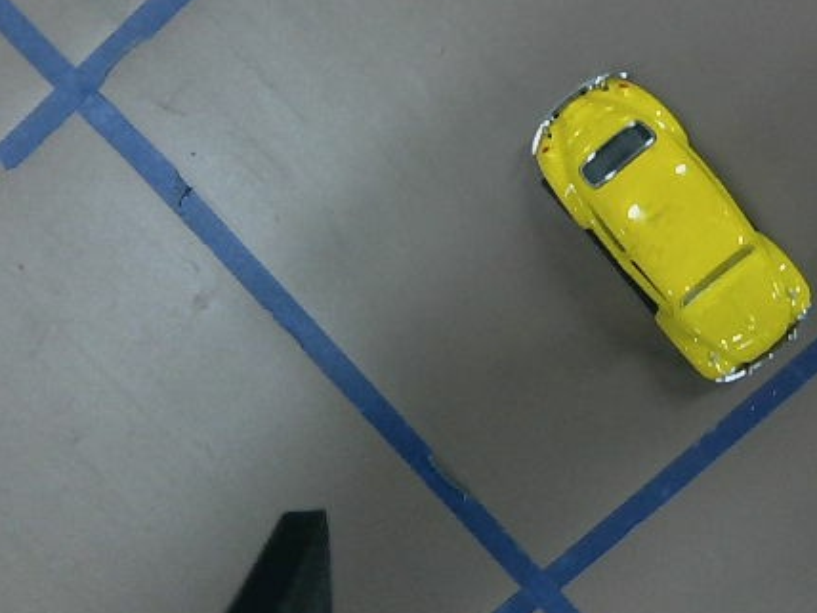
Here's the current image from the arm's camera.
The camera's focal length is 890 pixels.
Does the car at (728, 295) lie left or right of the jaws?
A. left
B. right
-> B
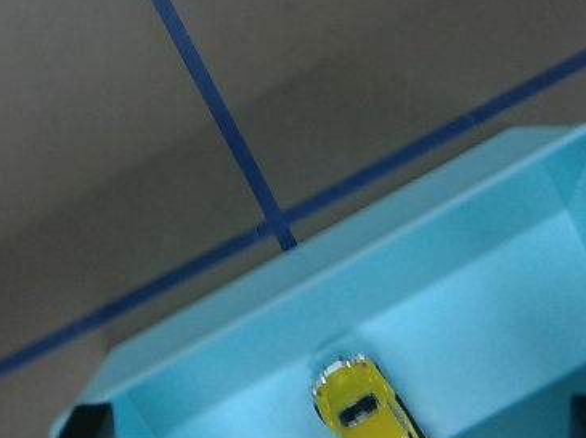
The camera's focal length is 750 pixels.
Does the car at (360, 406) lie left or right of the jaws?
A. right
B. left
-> A
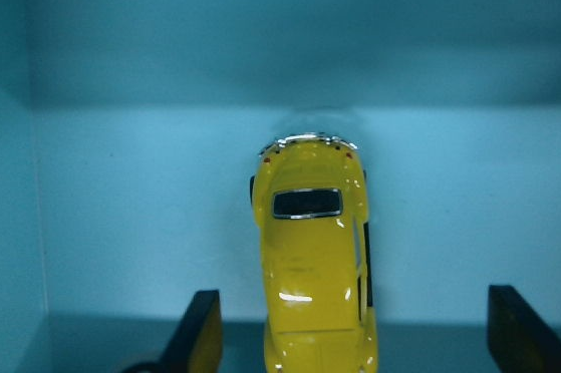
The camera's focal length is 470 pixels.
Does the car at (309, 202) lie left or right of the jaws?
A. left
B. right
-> A
